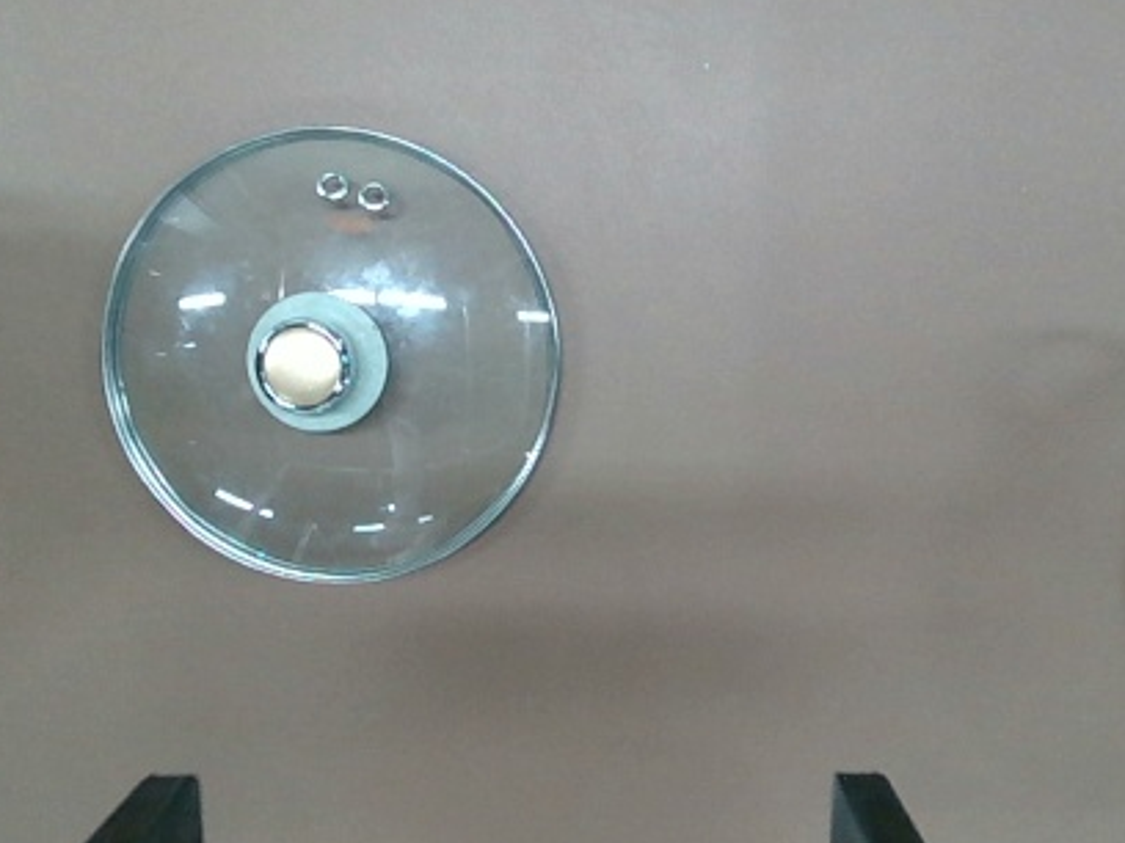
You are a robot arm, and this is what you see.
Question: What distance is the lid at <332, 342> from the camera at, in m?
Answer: Approximately 0.50 m

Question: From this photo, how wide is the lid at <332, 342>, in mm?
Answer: Approximately 236 mm

